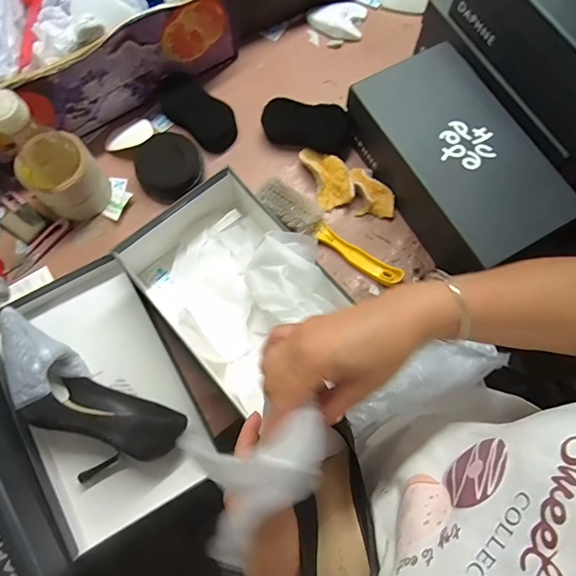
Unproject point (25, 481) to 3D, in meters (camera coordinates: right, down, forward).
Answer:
(-0.277, 0.205, 0.449)

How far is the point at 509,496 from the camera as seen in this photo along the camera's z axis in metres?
0.250

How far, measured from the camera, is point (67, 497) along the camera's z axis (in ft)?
1.607

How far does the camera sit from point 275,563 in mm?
325

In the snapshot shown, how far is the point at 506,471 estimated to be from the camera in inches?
10.30

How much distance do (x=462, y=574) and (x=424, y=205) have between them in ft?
1.323

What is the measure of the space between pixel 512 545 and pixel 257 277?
1.158 ft

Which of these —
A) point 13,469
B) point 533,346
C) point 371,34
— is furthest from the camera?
point 371,34

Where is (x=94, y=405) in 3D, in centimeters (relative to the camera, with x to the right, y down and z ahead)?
(-23.1, 14.0, 50.7)

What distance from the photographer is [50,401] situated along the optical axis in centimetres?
45.8

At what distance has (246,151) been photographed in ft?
2.047

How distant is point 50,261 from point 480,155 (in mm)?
578

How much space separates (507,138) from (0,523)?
0.694m

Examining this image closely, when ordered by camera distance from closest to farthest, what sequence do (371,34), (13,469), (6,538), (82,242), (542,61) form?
1. (6,538)
2. (13,469)
3. (542,61)
4. (82,242)
5. (371,34)

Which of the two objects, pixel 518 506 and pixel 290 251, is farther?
pixel 290 251

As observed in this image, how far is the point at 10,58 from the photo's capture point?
510mm

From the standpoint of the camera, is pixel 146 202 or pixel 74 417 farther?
pixel 146 202

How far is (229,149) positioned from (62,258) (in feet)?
0.913

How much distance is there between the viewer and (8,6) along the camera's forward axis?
0.512 metres

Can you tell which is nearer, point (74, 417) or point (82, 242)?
point (74, 417)

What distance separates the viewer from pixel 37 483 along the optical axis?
463 mm

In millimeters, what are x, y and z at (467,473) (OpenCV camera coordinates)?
(123, 127, 289)

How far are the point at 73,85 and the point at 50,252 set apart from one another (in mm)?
218
